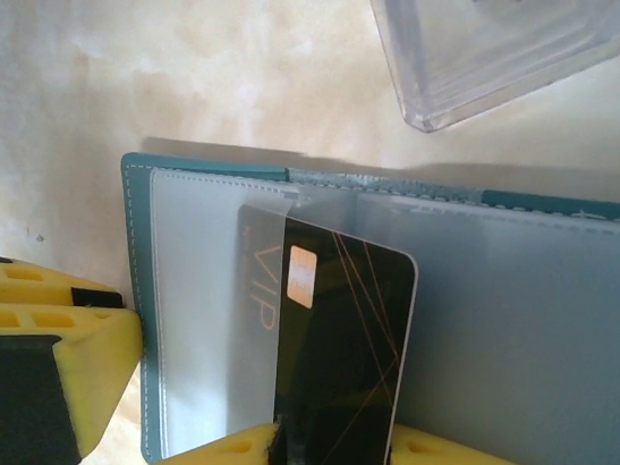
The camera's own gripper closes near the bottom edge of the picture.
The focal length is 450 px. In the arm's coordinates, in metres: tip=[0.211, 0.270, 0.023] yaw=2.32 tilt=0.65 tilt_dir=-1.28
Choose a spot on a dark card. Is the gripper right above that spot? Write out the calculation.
Dark card: at (348, 288)
Spot straight below the gripper: (330, 445)
Gap right in the picture: about 0.007 m
Gap up in the picture: about 0.035 m
Picture right, in the arm's axes = (cos(yaw), sin(yaw)) = (cos(2.32), sin(2.32)) = (-0.681, 0.732)
Picture up, in the arm's axes = (-sin(yaw), cos(yaw)) = (-0.732, -0.681)
Move = gap right * picture right + gap up * picture up = 0.007 * (-0.681, 0.732) + 0.035 * (-0.732, -0.681) = (-0.030, -0.019) m
Goal = tip + move = (0.211, 0.270) + (-0.030, -0.019) = (0.181, 0.251) m
Distance to move = sqrt((-0.030)^2 + (-0.019)^2) = 0.036 m
Lined up (within 0.02 m)? 0.036 >= 0.02, so no
